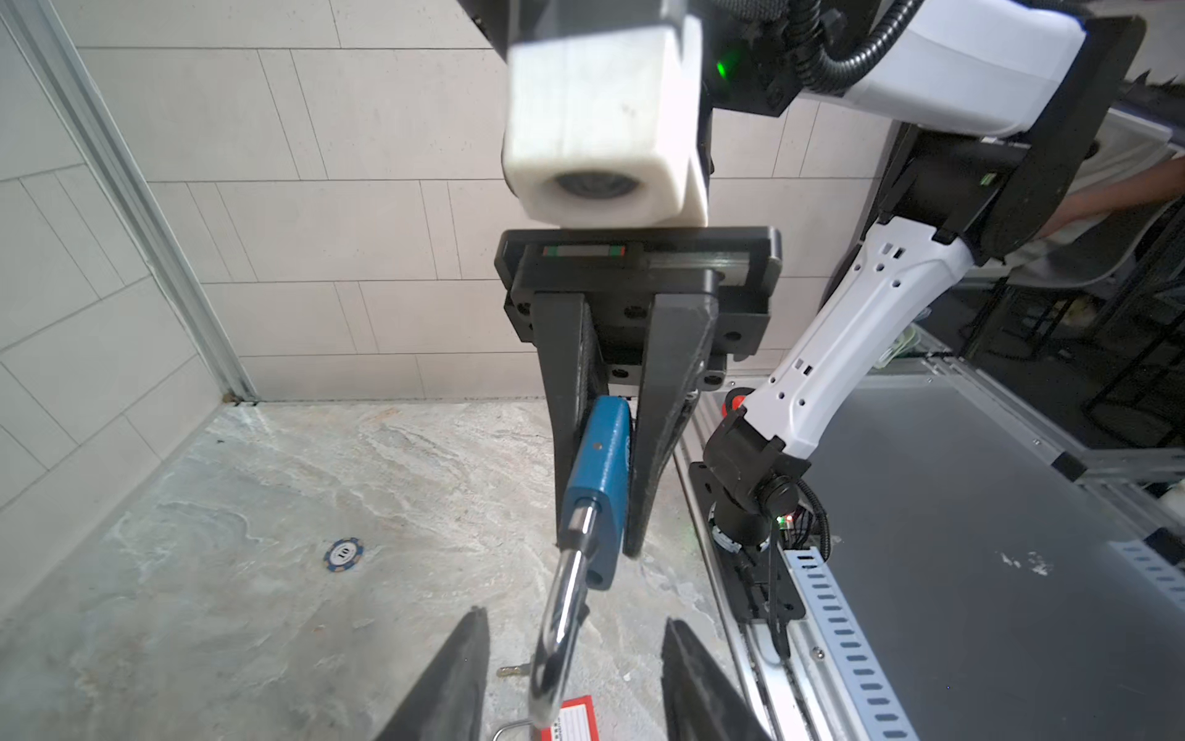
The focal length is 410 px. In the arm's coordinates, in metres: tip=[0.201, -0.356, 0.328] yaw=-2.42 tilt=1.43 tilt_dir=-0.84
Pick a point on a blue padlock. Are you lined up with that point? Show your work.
Blue padlock: at (600, 461)
Where the gripper would land if it went straight down: (568, 635)
Gap right in the picture: about 0.010 m
Gap up in the picture: about 0.040 m
Picture right, in the arm's axes = (cos(yaw), sin(yaw)) = (cos(-2.42), sin(-2.42)) = (-0.751, -0.661)
Picture up, in the arm's axes = (-sin(yaw), cos(yaw)) = (0.661, -0.751)
Move = gap right * picture right + gap up * picture up = 0.010 * (-0.751, -0.661) + 0.040 * (0.661, -0.751) = (0.019, -0.037) m
Goal = tip + move = (0.201, -0.356) + (0.019, -0.037) = (0.220, -0.393) m
Length of the move = sqrt(0.019^2 + (-0.037)^2) = 0.042 m
Lined up (within 0.02 m)? 0.042 >= 0.02, so no
